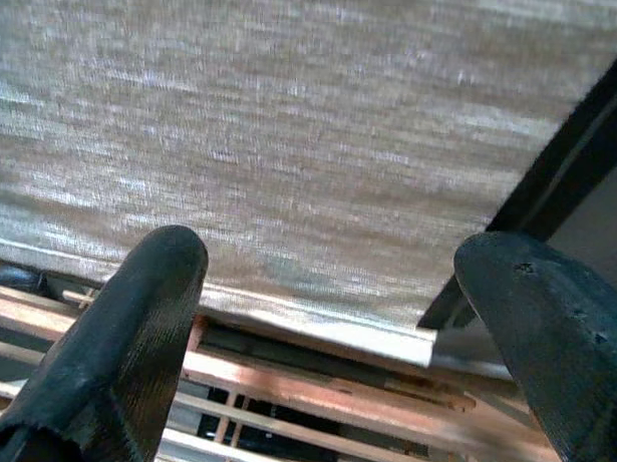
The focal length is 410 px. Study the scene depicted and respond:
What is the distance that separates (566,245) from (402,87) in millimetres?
59

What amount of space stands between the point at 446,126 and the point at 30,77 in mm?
97

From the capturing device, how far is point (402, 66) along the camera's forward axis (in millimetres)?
75

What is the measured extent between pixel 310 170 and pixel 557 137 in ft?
0.171

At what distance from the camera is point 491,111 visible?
0.254 ft

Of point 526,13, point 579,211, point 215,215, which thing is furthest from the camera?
point 215,215

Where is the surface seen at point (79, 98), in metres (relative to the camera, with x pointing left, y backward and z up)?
(0.055, -0.096, 0.032)

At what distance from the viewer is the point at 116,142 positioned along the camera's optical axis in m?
0.105

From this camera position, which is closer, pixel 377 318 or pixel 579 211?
pixel 579 211

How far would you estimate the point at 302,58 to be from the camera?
0.254ft

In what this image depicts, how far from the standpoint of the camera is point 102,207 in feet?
0.419

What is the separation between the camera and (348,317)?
5.75 inches

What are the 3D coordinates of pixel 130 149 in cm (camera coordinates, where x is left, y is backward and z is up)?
(4.7, -10.5, 2.2)

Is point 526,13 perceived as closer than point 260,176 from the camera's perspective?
Yes

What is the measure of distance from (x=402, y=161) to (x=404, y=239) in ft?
0.084

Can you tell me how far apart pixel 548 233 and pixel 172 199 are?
3.97 inches

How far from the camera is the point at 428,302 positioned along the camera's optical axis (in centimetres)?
12.9

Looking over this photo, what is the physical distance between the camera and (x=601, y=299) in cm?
6.5

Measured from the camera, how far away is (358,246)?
11.5 cm

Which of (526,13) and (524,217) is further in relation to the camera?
(524,217)

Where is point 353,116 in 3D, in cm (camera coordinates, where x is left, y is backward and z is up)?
(-0.9, -8.4, 2.4)

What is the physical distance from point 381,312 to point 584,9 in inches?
3.94

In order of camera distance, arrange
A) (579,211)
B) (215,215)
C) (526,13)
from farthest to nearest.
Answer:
(215,215) → (579,211) → (526,13)
